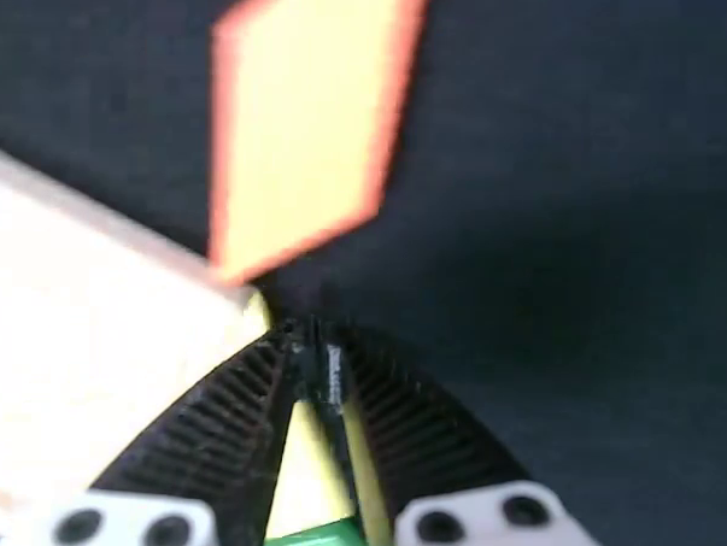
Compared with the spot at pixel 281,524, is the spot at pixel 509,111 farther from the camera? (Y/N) N.
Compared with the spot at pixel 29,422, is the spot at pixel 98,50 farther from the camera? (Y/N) N.
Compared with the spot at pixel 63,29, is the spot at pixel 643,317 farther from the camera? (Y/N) Y.
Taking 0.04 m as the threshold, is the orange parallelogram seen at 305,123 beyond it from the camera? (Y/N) Y.
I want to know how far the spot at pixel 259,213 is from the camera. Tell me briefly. Close to 0.11 m.
